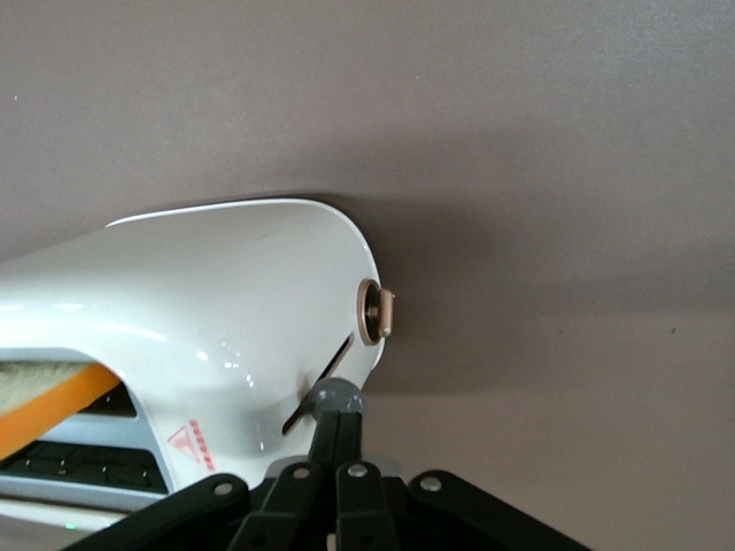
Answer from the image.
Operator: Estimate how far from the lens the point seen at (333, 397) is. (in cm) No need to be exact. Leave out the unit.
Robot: 17
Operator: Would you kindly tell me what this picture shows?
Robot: It shows a black gripper reaching towards the end of a shiny white toaster that holds a bread-like slice.
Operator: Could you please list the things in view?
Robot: A white toaster with a copper-coloured knob, a bread-like slice with an orange edge, a black gripper and a plain greyish-brown surface.
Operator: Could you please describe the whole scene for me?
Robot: A glossy white toaster with a copper-coloured knob sits against a plain greyish-brown surface, with what looks like a slice of bread with an orange edge in its top. A black gripper reaches in from the bottom of the picture towards the end of the toaster, near a dark slot. The toaster also has a red triangular warning mark printed on it.
